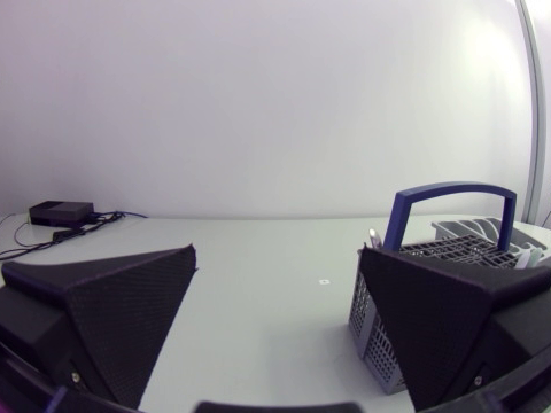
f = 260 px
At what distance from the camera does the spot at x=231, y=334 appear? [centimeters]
It's roughly 32.0 cm from the lens.
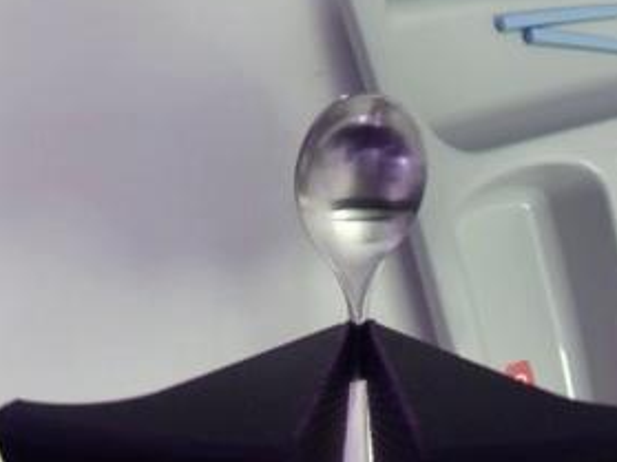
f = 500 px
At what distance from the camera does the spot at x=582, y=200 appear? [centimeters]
It's roughly 16.5 cm from the lens.
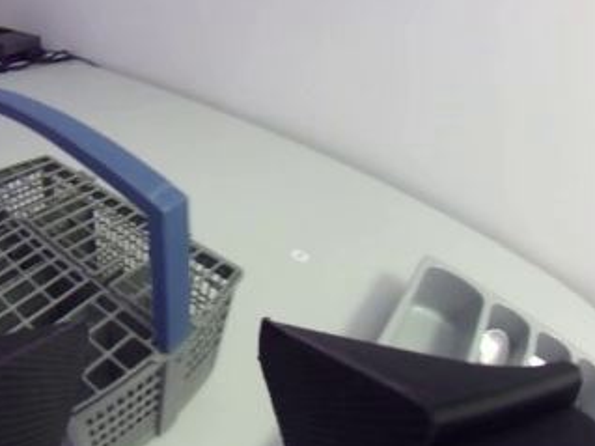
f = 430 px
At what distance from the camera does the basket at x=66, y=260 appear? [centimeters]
It's roughly 23.4 cm from the lens.
